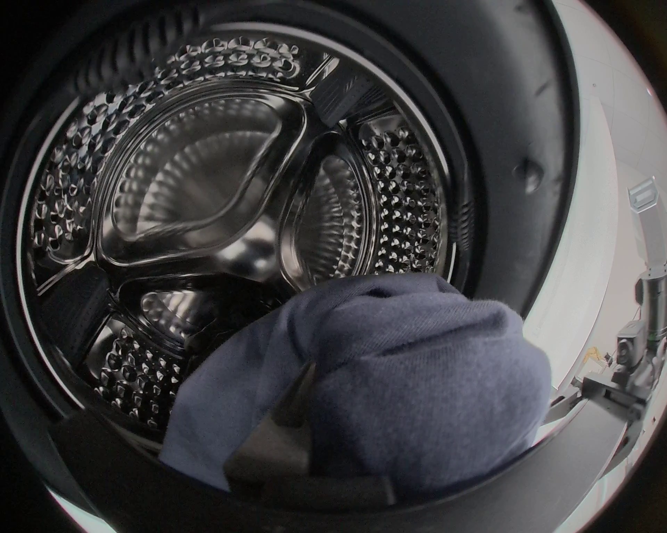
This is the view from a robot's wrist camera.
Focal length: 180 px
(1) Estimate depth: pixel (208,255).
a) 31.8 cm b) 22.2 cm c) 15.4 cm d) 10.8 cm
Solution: b
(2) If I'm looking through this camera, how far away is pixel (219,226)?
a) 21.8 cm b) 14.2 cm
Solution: a
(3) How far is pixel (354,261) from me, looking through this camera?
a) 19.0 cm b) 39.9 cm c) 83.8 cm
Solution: b
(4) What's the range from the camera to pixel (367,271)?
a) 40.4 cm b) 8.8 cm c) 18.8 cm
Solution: a
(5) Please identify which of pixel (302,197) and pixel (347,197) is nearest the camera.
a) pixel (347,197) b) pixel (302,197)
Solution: b
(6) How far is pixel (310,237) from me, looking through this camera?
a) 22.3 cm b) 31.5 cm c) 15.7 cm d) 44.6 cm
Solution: b
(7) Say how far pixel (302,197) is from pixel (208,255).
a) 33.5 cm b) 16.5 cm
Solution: b
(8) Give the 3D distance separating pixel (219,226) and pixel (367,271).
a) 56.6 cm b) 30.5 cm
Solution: b
